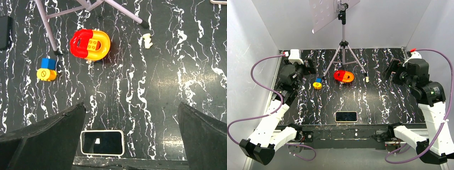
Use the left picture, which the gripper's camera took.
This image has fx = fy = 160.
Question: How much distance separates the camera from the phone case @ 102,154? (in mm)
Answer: Close to 510 mm.

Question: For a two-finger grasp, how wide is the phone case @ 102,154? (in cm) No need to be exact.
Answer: I'd say 8 cm.

